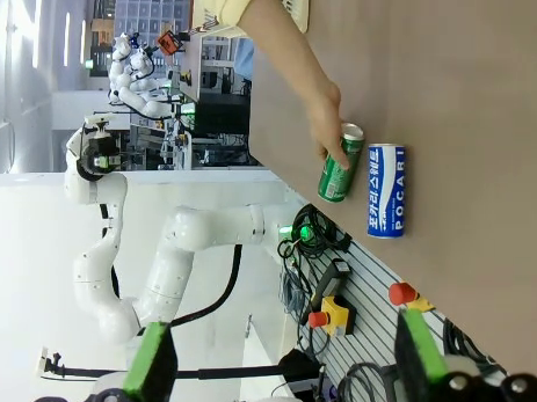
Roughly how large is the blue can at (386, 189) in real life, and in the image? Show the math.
Actual size ≈ 13.0 cm
Opposite edges: (386, 238), (387, 145)
Apparent size = √((387 - 386)² + (238 - 145)²) = 93 px
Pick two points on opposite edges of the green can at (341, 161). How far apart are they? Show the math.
Actual size ≈ 14.1 cm
Opposite edges: (328, 201), (354, 124)
Apparent size = √((354 - 328)² + (201 - 124)²) = 81 px
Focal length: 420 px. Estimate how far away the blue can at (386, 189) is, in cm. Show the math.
Depth = focal length · actual size / apparent size = 420 · 13.0 / 93 = 58.7 cm
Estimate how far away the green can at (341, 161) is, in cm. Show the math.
Depth = focal length · actual size / apparent size = 420 · 14.1 / 81 = 73.1 cm
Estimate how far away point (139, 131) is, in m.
3.93
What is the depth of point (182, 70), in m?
3.20
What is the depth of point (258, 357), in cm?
204.4
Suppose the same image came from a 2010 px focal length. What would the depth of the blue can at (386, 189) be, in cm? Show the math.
Depth = focal length · actual size / apparent size = 2010 · 13.0 / 93 = 281.0 cm
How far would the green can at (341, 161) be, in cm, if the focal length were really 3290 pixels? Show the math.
Depth = focal length · actual size / apparent size = 3290 · 14.1 / 81 = 572.7 cm
